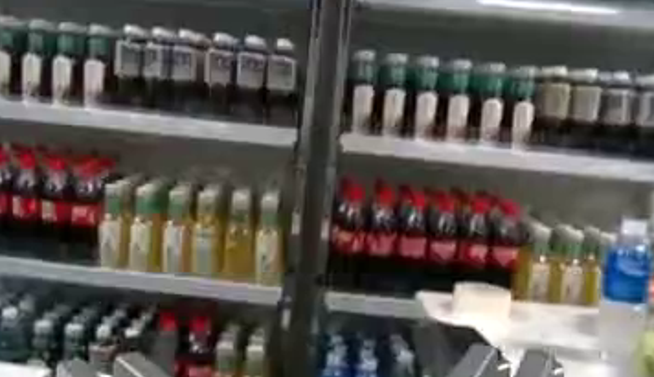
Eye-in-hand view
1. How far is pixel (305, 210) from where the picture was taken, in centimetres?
127.1 cm from the camera.
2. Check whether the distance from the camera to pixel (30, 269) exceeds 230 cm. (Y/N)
N
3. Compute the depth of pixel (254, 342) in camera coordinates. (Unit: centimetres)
It's about 143.5 cm away.
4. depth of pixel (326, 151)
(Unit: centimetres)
The depth is 126.9 cm.
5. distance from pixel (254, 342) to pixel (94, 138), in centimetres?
About 71.7 cm apart.
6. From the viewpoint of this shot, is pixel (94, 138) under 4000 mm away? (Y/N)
Y
